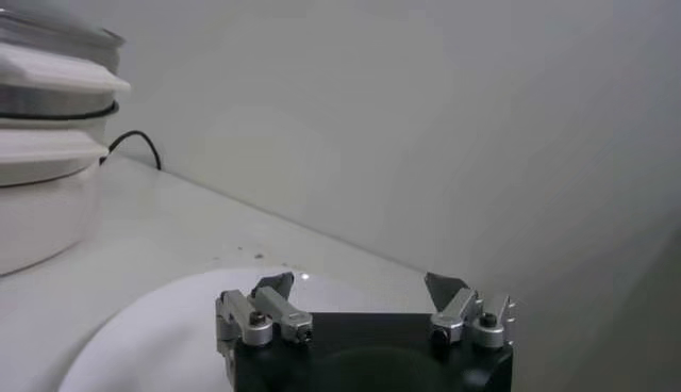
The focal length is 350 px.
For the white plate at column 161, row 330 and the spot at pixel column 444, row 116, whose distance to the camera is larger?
The spot at pixel column 444, row 116
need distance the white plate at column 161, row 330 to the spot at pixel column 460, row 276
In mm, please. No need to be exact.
469 millimetres
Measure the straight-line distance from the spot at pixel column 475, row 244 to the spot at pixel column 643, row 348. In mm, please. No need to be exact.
324 millimetres
